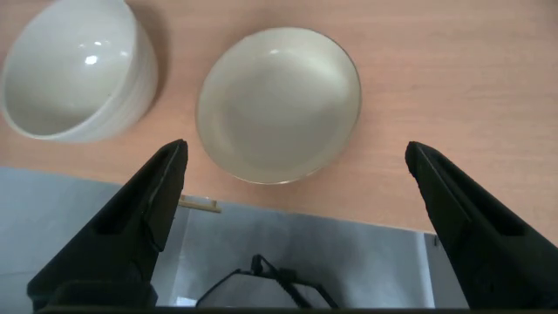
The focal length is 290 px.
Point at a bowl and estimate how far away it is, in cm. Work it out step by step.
Location: (277, 109)
Endpoints: (197, 105), (360, 105)
Size in the image = 360 - 197 = 163 px
Real size ≈ 14.8 cm
Depth = focal length * real size / size in the image = 290 * 14.8 / 163 = 26.3 cm
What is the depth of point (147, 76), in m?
0.259
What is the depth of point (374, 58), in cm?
26.4
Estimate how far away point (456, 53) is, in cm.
24.7
